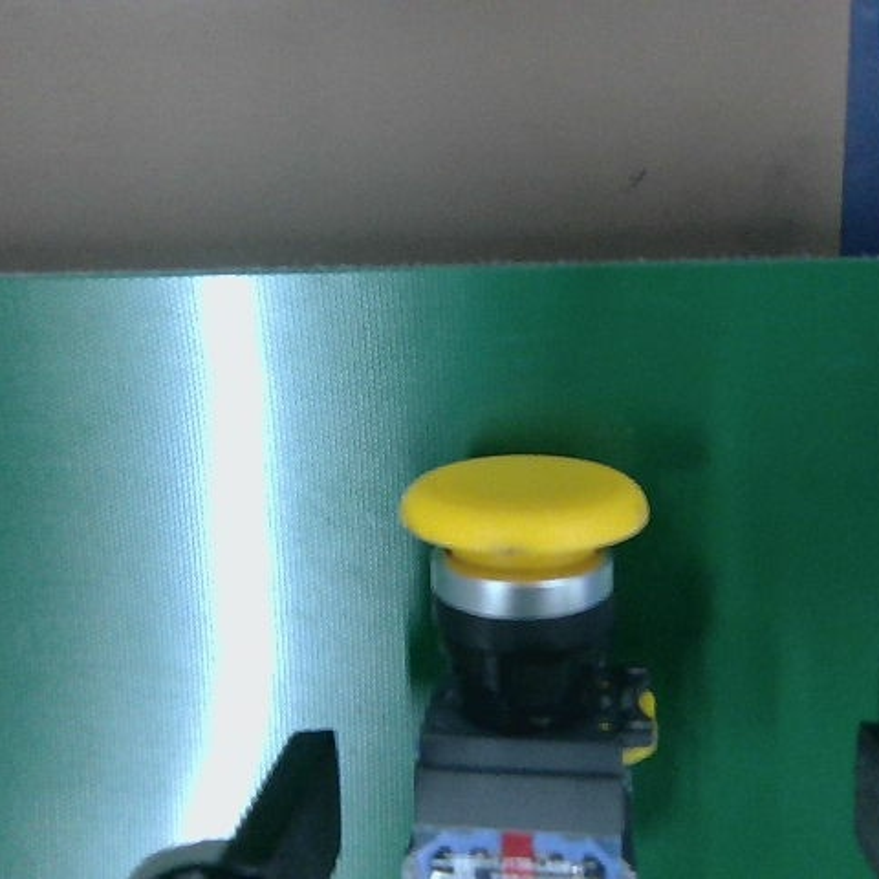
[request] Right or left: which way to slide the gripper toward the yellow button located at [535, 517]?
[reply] left
